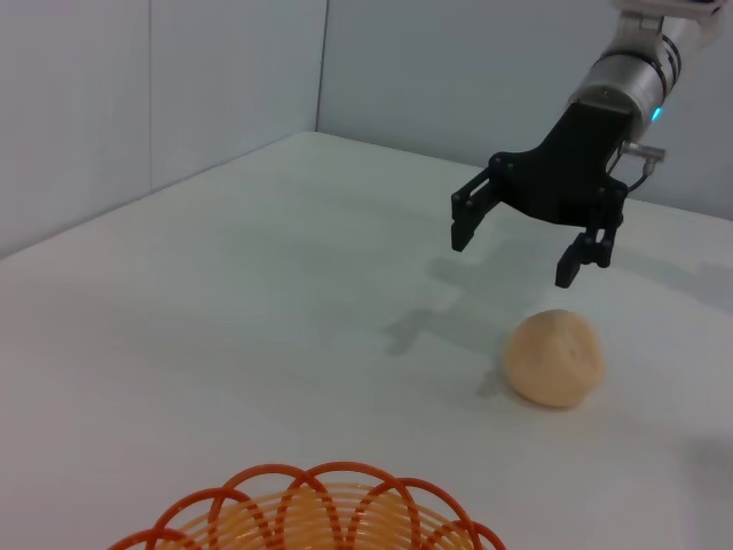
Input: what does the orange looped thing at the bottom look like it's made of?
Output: Woven wicker or a similar material
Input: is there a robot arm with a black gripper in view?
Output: Yes, there's one at the upper right.
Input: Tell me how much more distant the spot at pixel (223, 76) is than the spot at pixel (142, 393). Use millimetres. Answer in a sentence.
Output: Depth-wise, the spot at pixel (223, 76) exceeds the spot at pixel (142, 393) by 333 millimetres.
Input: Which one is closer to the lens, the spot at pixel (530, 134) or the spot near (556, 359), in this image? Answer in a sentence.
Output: Depth-wise, of the spot at pixel (530, 134) and the spot near (556, 359), the nearer is the spot near (556, 359).
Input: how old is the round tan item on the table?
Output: Can't tell from a photo
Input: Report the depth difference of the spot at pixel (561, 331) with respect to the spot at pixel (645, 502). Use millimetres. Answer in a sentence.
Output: The difference in camera distance, the spot at pixel (561, 331) minus the spot at pixel (645, 502), is 68 millimetres.
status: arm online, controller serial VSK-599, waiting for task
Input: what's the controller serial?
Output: The controller serial is VSK-599.
